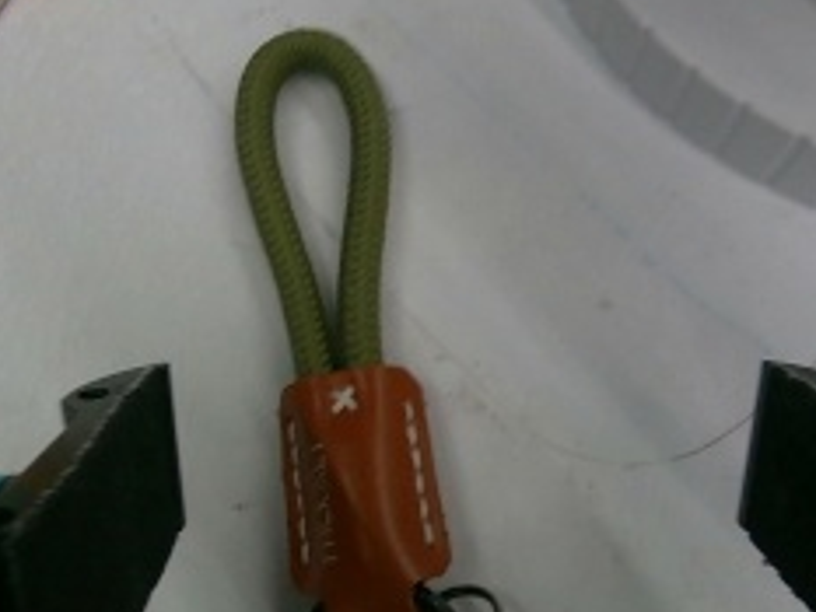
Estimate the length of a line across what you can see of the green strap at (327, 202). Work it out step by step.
Real size ~ 2.4 cm
Endpoints: (250, 202), (386, 202)
Size in the image = 386 - 250 = 136 px
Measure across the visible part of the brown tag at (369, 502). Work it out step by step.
Real size ~ 2.3 cm
Endpoints: (288, 513), (437, 494)
Size in the image = sqrt((437 - 288)**2 + (513 - 494)**2) = 150 px
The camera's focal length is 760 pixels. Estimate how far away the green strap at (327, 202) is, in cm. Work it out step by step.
Depth = focal length * real size / size in the image = 760 * 2.4 / 136 = 13.4 cm
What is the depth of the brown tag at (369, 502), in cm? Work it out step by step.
Depth = focal length * real size / size in the image = 760 * 2.3 / 150 = 11.7 cm
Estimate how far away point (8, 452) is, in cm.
13.2
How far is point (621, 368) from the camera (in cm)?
12.5
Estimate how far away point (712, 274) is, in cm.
12.7
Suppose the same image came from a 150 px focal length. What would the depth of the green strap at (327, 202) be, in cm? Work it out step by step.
Depth = focal length * real size / size in the image = 150 * 2.4 / 136 = 2.6 cm
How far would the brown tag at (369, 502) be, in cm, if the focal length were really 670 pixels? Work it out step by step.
Depth = focal length * real size / size in the image = 670 * 2.3 / 150 = 10.3 cm
